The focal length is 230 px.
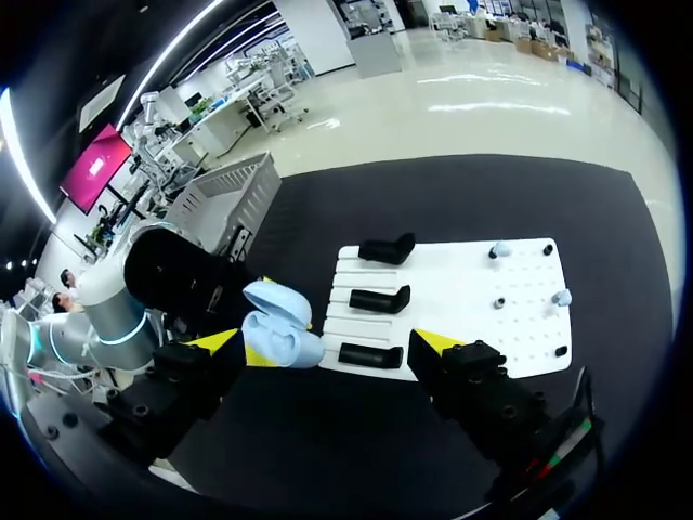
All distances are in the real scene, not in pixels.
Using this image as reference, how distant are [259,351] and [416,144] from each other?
1.846m

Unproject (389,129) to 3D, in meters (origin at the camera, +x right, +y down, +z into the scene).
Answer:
(0.506, -1.120, 1.823)

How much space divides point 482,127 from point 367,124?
112.0 cm

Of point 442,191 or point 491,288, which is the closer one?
point 491,288

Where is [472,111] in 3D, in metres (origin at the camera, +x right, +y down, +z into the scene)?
(1.330, -1.358, 1.577)

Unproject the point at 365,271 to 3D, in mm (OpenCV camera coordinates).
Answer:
(39, 23, 278)

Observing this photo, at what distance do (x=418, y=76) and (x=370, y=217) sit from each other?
3.459 m

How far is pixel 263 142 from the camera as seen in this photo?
9.147 feet

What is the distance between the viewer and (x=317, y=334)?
10.26 inches

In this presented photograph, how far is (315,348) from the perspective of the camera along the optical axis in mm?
121

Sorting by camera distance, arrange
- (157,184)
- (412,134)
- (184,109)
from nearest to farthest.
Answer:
(412,134), (157,184), (184,109)

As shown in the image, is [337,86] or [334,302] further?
[337,86]

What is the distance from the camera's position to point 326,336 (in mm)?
252

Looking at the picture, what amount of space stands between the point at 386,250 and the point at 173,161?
4.468 m

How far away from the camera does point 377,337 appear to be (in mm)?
230

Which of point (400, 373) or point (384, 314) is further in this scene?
point (384, 314)

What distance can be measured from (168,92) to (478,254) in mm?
7060

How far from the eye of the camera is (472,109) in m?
1.587

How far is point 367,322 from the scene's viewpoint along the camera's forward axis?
0.243 m

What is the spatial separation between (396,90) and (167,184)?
305.3 centimetres

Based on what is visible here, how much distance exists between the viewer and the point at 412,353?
10.1 centimetres

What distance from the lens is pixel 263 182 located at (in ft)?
1.386

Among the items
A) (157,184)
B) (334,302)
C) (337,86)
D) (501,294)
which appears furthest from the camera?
(337,86)
